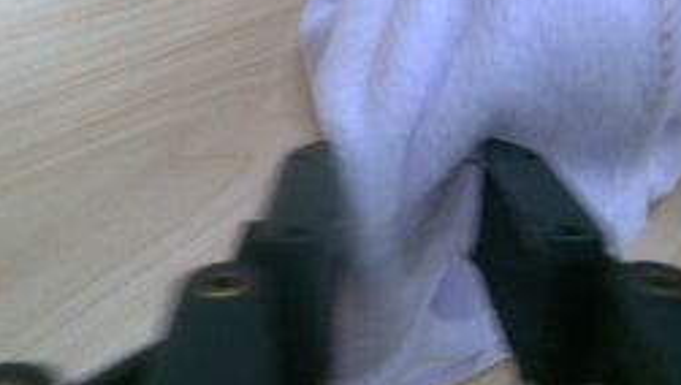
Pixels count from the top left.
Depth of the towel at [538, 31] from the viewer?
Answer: Approximately 9.5 cm.
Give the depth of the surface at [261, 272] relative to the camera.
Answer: Approximately 7.5 cm.
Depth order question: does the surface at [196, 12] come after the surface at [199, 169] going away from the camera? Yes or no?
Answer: Yes.
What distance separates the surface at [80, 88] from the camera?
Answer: Approximately 19.8 cm.
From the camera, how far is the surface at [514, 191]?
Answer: Approximately 8.8 cm.
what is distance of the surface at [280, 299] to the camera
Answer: Approximately 7.8 cm.
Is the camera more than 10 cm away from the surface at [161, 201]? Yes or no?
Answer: Yes.
